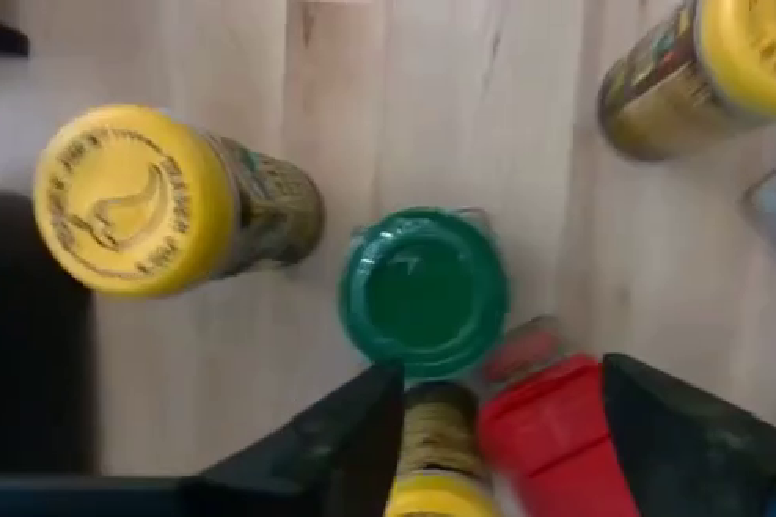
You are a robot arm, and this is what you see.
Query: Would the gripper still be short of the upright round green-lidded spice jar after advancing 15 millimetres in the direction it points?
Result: Yes
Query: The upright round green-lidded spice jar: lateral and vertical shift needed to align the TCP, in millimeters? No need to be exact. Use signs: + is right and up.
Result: [-18, 6]
